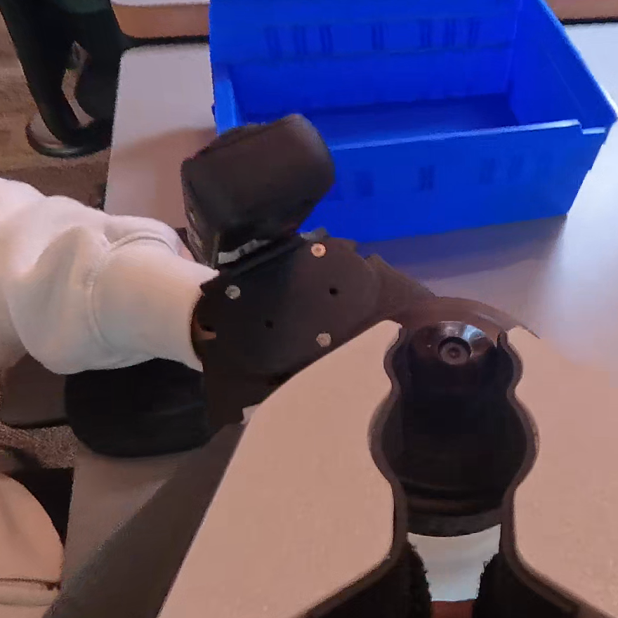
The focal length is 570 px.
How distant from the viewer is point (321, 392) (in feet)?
0.34

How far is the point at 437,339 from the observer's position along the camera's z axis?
0.13 metres

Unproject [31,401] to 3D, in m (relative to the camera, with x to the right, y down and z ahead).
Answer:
(-0.214, 0.079, 0.529)

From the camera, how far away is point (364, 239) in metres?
0.47

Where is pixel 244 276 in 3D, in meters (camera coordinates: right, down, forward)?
(-0.023, -0.013, 0.256)

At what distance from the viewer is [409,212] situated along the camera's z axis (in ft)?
1.47

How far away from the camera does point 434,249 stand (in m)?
0.46

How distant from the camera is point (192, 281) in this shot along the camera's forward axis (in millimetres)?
324

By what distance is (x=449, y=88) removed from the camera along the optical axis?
1.887 feet

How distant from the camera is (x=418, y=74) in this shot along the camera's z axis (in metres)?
0.57

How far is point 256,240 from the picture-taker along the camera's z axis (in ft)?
0.76
